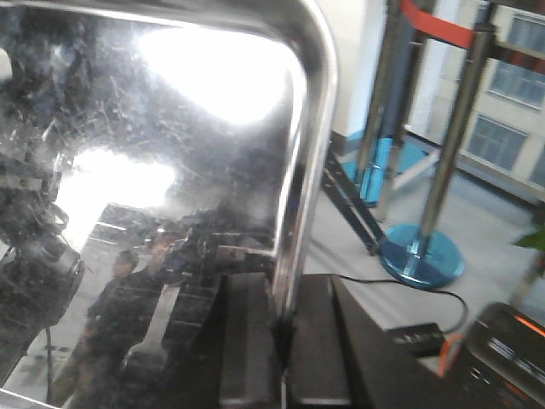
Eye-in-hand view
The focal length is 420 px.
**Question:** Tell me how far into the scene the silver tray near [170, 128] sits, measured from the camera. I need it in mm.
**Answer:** 153 mm

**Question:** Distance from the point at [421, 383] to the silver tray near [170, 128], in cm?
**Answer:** 11.7 cm

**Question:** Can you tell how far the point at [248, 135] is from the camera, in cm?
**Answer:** 15.1 cm

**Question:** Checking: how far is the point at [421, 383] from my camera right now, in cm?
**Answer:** 7.1 cm

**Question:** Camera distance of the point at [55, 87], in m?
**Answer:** 0.161 m

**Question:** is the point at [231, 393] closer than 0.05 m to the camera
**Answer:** no

